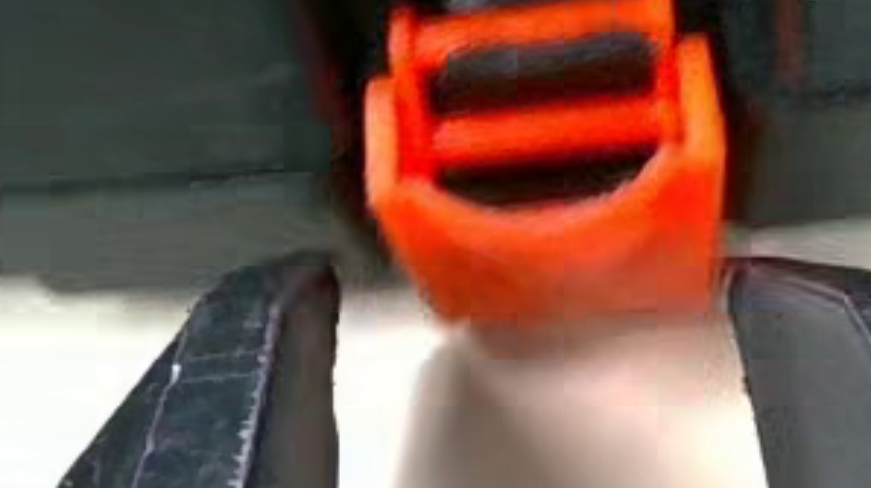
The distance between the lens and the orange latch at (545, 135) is 9.4 cm.
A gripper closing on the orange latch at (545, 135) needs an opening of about 2.8 cm.
